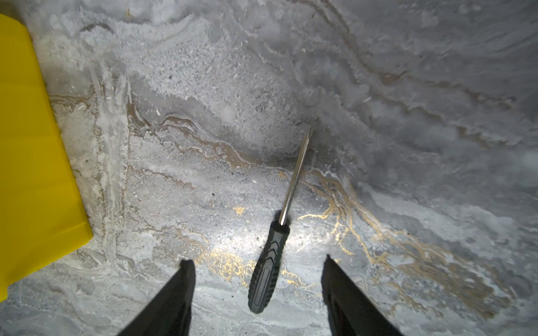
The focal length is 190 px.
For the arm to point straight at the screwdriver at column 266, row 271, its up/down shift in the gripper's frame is 4.6 cm down.
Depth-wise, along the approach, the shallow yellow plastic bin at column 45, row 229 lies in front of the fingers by 6.8 cm.
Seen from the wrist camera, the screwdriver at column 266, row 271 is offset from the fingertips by 0.2 cm right.
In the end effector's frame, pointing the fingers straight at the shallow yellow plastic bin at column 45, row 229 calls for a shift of 20.4 cm left and 4.0 cm down.
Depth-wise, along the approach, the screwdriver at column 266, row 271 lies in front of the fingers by 3.5 cm.
